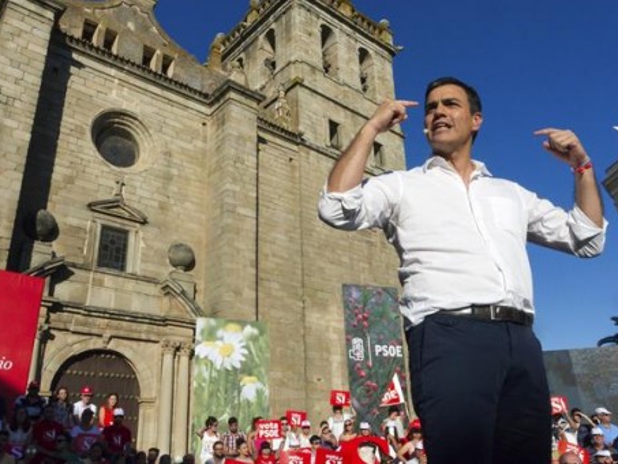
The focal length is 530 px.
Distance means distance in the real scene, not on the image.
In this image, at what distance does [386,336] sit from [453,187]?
14.8 m

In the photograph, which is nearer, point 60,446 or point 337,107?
point 60,446

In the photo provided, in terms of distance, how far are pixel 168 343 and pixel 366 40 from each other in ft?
60.4

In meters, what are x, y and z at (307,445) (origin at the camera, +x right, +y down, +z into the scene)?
(-0.03, 4.18, 10.33)

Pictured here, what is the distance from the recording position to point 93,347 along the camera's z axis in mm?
11916

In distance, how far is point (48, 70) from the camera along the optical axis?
13.6m

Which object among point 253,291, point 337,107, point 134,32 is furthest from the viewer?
point 337,107

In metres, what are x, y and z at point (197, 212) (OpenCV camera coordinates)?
(-3.28, -0.58, 15.41)

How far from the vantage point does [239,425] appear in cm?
1224

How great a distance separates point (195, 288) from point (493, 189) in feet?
42.5

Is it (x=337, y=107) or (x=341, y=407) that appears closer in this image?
(x=341, y=407)

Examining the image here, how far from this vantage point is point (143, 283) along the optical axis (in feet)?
43.5

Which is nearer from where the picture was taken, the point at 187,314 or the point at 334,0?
the point at 187,314

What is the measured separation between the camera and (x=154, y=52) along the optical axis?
55.0ft

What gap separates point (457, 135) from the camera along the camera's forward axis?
6.52ft

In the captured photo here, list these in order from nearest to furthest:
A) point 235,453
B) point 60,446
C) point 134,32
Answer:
point 60,446, point 235,453, point 134,32

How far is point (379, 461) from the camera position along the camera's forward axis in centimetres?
762

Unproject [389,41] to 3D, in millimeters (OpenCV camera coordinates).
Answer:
(4016, -9509, 26366)

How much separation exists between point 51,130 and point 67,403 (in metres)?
7.10

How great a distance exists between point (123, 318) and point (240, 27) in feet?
61.0

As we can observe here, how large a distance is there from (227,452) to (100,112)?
966cm

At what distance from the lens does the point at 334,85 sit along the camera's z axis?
73.0ft

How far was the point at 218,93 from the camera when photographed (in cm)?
1666
